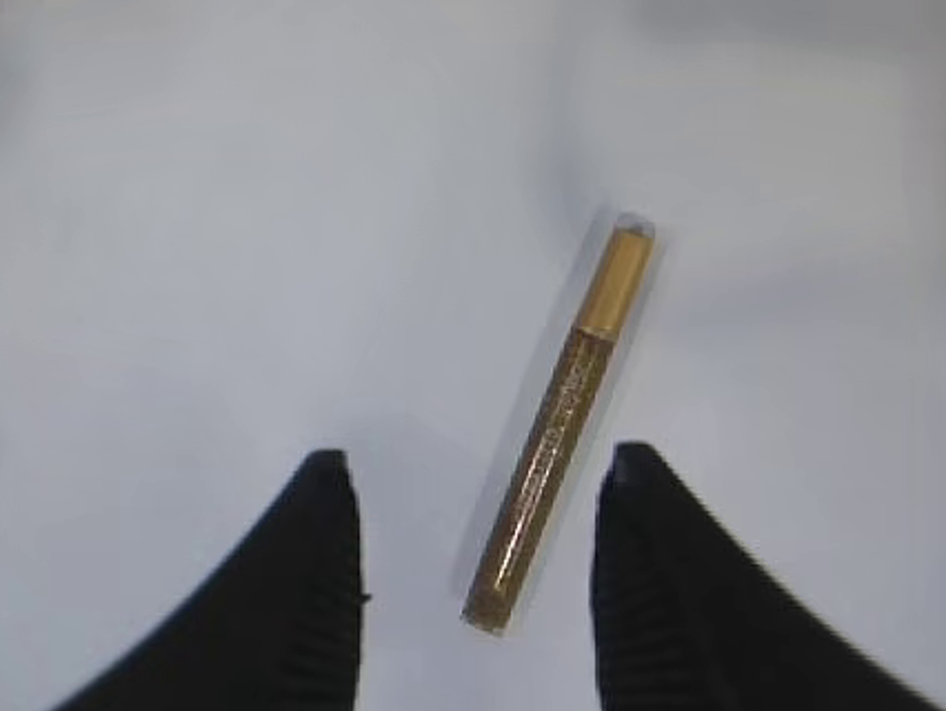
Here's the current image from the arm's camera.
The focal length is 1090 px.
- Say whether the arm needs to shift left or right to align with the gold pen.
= right
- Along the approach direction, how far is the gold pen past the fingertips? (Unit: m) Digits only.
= 0.175
